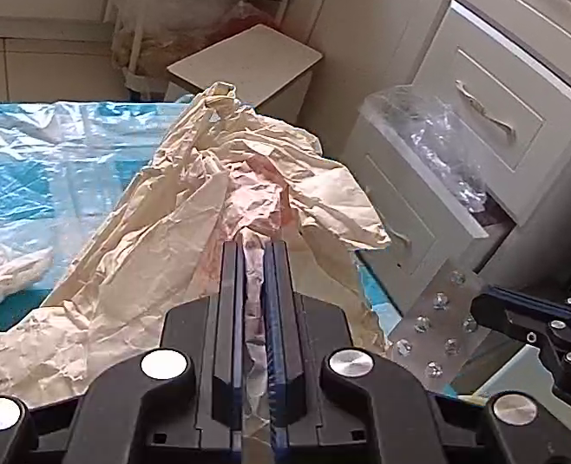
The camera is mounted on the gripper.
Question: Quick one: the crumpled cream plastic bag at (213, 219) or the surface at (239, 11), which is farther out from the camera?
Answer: surface at (239, 11)

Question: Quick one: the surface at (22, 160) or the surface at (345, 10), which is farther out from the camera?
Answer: surface at (345, 10)

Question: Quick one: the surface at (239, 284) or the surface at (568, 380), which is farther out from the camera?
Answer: surface at (568, 380)

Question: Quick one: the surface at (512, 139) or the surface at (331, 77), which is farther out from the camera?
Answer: surface at (331, 77)

